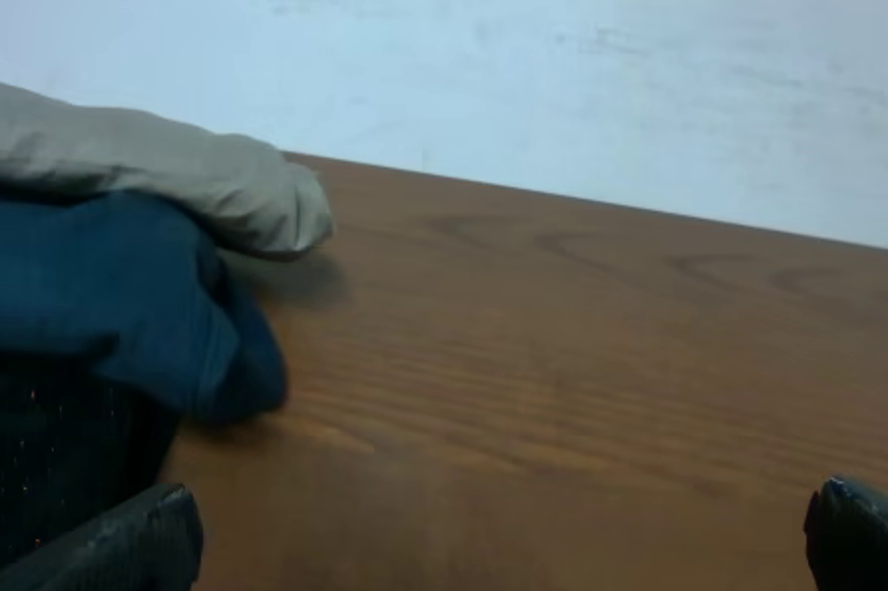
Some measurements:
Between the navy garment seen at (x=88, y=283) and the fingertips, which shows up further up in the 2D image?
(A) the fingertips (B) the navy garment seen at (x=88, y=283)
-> (B)
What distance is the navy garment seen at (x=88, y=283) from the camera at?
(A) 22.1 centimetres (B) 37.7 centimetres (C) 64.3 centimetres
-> (A)
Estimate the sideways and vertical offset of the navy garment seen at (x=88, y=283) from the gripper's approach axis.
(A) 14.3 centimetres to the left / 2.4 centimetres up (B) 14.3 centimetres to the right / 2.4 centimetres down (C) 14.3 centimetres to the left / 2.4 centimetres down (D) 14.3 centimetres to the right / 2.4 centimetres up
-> (C)
